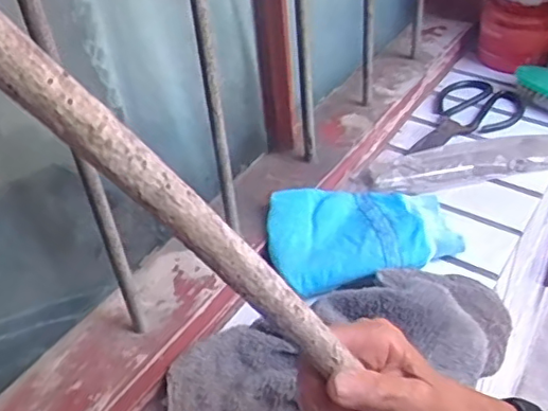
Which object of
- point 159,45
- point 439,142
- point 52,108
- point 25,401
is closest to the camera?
point 52,108

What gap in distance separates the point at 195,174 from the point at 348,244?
0.665ft

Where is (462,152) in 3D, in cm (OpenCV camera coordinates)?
(21.1, -6.0, 68.9)

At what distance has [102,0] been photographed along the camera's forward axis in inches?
19.93

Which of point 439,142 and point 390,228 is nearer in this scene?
point 390,228

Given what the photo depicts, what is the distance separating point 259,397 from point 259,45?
337 mm

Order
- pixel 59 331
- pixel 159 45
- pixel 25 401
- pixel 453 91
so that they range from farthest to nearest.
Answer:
pixel 453 91
pixel 59 331
pixel 159 45
pixel 25 401

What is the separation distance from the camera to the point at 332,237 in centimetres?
58.7

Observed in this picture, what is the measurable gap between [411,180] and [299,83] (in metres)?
0.16

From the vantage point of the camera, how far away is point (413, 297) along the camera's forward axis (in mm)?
472

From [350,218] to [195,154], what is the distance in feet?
0.60

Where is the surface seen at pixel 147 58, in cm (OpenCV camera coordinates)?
(-11.5, -13.4, 57.7)

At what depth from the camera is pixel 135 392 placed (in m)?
0.48

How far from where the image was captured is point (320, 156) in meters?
0.67

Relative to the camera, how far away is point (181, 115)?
64.1 centimetres

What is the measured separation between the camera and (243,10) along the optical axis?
0.59m

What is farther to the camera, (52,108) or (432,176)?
(432,176)

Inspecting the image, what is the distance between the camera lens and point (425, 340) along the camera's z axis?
473 mm

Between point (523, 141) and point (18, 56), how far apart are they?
0.63m

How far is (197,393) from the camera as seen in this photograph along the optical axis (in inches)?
19.18

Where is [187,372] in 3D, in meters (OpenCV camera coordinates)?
(-0.068, 0.131, 0.495)

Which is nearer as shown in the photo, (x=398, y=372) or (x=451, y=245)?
(x=398, y=372)

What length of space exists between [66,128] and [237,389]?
1.070 feet
